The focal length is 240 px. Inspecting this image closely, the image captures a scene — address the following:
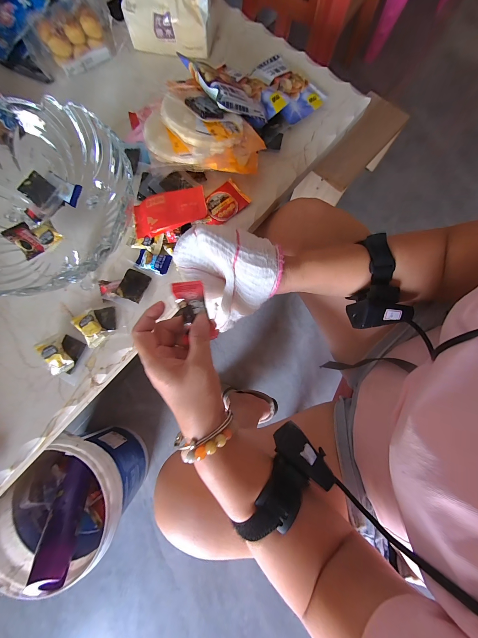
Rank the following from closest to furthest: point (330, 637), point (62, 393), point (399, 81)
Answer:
1. point (330, 637)
2. point (62, 393)
3. point (399, 81)

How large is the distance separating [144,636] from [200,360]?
2.975ft

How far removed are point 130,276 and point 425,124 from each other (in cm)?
125.8

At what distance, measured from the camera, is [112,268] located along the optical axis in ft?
1.121

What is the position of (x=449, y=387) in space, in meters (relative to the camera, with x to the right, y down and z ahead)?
(0.153, 0.049, 0.174)

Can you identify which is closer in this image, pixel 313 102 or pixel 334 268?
pixel 334 268

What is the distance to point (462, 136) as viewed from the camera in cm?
96.6

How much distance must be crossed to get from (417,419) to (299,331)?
615 millimetres

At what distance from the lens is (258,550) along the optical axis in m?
0.217

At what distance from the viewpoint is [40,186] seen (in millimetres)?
308

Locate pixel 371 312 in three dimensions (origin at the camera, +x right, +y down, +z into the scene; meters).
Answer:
(0.145, -0.007, 0.264)

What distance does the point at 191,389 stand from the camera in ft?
0.698

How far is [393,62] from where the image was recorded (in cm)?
107.2

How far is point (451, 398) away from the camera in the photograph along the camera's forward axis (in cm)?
17.0

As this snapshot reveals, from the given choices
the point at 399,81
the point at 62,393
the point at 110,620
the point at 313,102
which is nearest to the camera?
the point at 62,393

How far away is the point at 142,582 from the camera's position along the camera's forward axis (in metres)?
0.664

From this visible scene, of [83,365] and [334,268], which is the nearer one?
[334,268]

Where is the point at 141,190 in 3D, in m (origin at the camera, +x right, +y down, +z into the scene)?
(-0.142, -0.187, 0.350)

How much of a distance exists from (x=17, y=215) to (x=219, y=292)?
292mm

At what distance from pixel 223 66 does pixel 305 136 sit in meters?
0.191

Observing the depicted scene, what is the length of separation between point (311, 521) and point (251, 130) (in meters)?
0.468

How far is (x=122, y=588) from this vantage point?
0.654m
